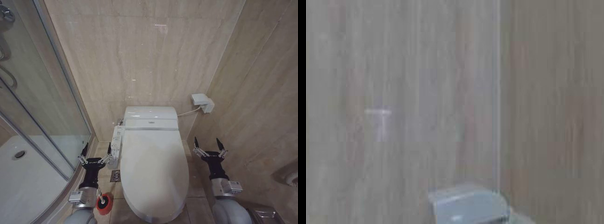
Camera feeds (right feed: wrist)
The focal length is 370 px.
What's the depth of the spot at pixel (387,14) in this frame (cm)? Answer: I'd say 65.6cm.
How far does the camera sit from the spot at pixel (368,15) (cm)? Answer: I'd estimate 64.8cm.
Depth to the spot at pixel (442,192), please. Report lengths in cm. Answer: Estimated at 57.8cm.
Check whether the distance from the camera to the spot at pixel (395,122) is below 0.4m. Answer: no
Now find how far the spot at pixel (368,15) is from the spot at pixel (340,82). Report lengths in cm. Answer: roughly 10.3cm
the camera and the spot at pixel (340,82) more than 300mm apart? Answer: yes
